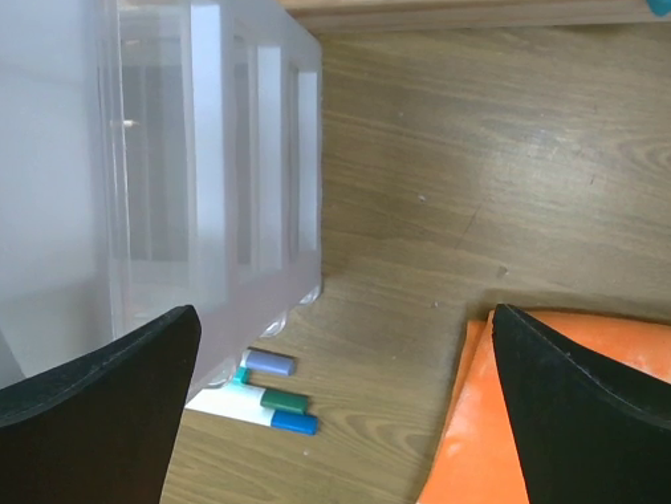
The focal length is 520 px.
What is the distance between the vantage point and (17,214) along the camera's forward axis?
11.7cm

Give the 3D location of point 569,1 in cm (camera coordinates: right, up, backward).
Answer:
(11.6, 12.4, -24.9)

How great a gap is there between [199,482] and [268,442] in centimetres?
6.6

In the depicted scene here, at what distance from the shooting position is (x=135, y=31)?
16.4 centimetres

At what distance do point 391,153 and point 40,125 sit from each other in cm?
22.7

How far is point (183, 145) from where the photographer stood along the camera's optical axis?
0.19 meters

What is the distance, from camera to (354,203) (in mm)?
332

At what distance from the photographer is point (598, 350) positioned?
0.28m

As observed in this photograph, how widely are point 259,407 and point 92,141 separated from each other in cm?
25.9

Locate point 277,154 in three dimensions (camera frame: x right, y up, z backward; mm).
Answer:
(-28, 48, -258)

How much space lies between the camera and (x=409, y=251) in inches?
12.95

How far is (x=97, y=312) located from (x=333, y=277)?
0.687 feet

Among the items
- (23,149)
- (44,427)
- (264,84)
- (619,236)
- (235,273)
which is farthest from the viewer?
(619,236)

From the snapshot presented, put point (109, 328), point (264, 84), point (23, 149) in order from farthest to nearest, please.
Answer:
1. point (264, 84)
2. point (109, 328)
3. point (23, 149)

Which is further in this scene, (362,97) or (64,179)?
(362,97)

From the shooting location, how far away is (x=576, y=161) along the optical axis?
298mm

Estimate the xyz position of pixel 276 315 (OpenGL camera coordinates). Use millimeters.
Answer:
(-29, -32, -264)

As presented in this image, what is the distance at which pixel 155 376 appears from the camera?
122 millimetres

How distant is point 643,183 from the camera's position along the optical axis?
0.954ft

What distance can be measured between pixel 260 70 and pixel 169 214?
0.319ft

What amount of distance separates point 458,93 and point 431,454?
0.23 m

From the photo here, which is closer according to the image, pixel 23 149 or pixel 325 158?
pixel 23 149

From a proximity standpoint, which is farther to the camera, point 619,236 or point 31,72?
point 619,236
